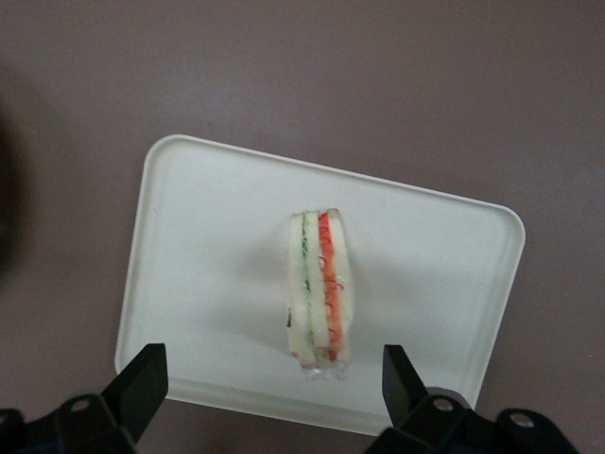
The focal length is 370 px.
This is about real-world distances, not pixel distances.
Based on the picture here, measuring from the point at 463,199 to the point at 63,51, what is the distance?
0.408 meters

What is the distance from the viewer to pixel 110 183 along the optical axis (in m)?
0.358

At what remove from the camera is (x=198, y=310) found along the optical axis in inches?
14.77

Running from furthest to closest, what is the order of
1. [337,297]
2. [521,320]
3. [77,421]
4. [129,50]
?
[521,320], [129,50], [337,297], [77,421]

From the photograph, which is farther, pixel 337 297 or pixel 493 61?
pixel 493 61

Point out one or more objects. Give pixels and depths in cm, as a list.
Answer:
- sandwich (319, 288): 30.8 cm

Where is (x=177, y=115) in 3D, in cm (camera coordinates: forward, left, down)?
(35.1, 12.3, -11.1)

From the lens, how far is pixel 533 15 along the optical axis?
34.5 centimetres

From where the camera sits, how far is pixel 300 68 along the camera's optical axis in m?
0.347

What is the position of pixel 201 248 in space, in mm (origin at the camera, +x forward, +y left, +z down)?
(366, 103, 16)

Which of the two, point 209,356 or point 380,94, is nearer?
point 380,94

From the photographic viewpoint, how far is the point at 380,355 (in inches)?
15.23

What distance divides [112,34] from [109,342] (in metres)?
0.303

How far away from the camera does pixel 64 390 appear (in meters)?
0.385

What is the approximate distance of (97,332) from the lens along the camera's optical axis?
14.86 inches

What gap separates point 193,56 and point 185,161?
9.8 cm

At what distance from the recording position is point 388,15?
342mm

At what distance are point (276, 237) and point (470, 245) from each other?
7.77 inches
